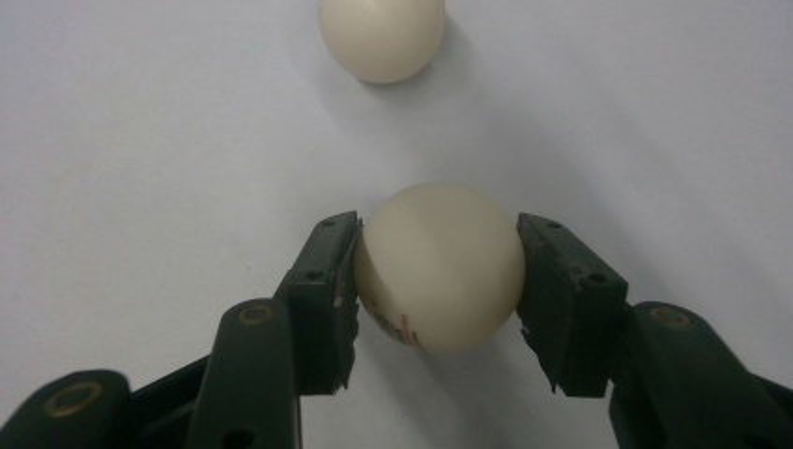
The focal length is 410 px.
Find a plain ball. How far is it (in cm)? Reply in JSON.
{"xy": [380, 32], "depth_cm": 11.5}
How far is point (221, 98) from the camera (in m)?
0.145
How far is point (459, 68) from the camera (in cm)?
14.8
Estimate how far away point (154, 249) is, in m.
0.135
